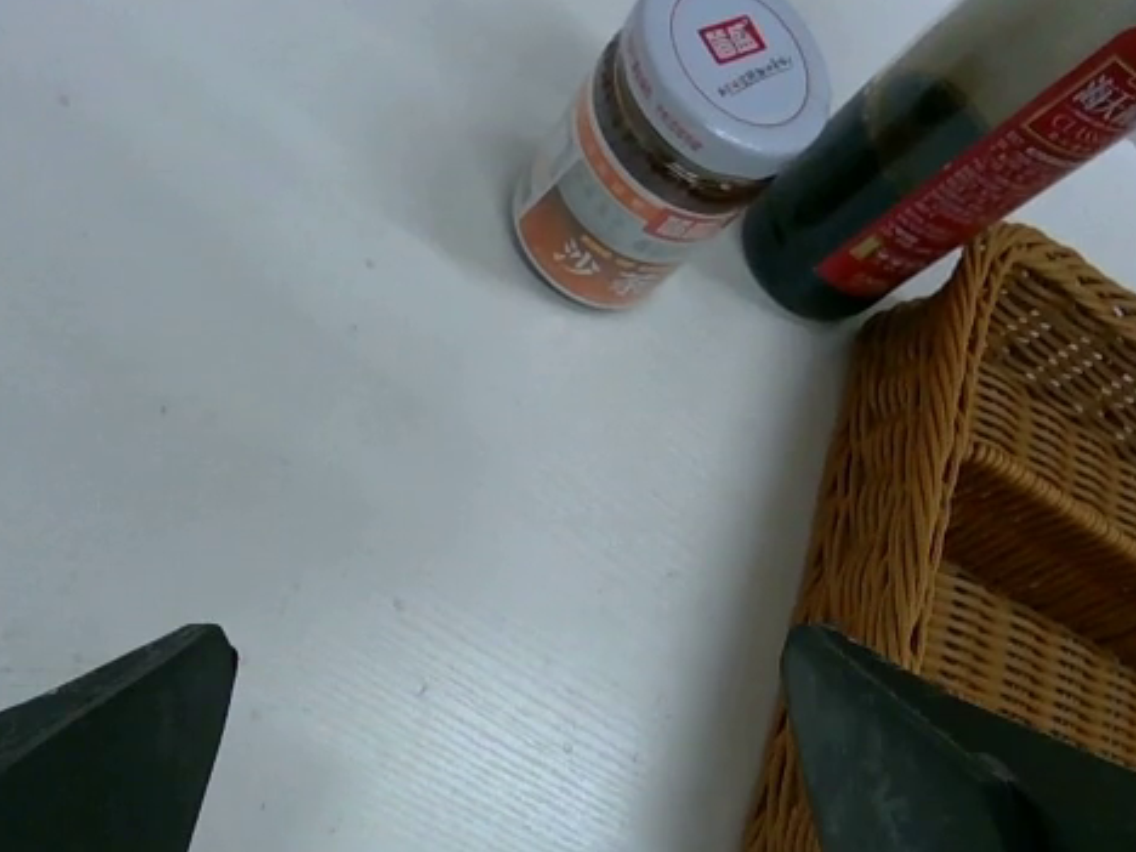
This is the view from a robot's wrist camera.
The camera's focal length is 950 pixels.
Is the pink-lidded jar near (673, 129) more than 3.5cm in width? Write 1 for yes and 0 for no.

1

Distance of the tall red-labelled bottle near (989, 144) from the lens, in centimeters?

28cm

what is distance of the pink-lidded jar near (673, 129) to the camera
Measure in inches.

10in

